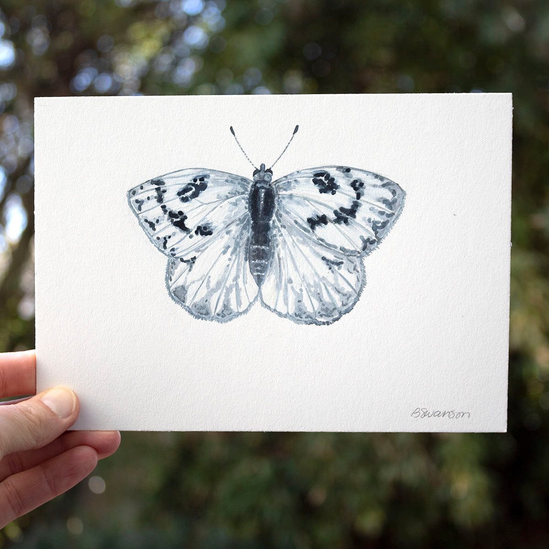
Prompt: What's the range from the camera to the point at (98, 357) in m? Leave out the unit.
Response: 0.275

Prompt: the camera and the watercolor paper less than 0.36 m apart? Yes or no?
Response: yes

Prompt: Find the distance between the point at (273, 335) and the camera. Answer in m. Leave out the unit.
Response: 0.277

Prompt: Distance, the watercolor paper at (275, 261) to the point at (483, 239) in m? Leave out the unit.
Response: 0.079

